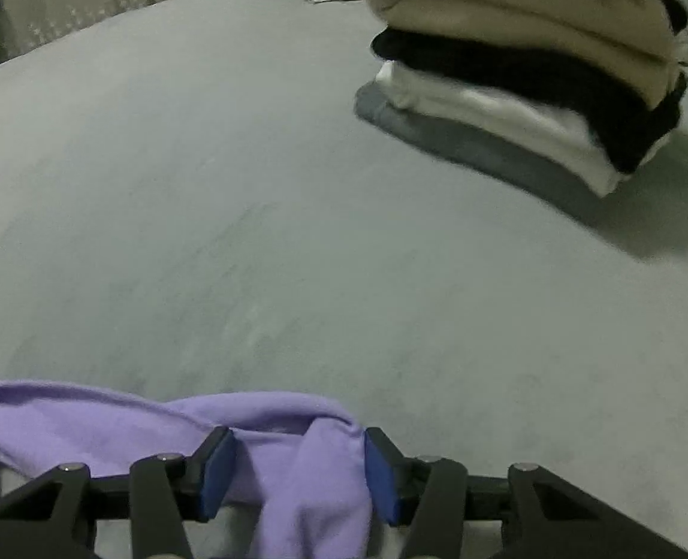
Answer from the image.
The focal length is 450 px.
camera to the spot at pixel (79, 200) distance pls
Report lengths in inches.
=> 11.9 in
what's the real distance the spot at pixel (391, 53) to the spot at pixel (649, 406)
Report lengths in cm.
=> 25.4 cm
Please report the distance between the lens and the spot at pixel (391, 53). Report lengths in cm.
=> 27.4 cm
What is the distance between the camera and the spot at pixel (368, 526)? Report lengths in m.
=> 0.126 m
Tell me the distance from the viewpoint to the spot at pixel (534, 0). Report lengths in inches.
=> 7.4 in
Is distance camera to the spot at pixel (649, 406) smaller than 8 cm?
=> Nope
